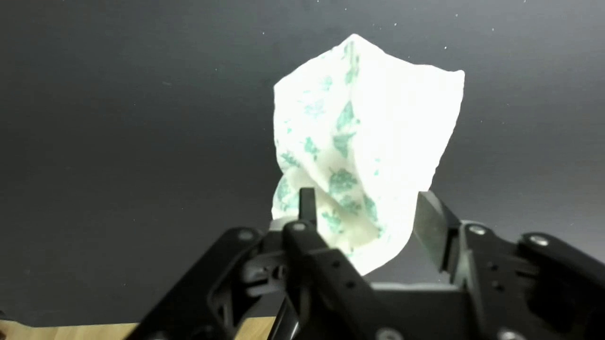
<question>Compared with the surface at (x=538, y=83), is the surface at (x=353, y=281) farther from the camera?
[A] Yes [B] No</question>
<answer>B</answer>
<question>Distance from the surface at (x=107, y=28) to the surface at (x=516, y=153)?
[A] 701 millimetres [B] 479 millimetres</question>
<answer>B</answer>
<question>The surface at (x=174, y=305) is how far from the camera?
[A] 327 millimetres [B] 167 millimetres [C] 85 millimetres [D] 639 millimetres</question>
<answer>C</answer>
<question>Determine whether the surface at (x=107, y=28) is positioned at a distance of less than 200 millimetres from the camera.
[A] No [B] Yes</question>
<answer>A</answer>
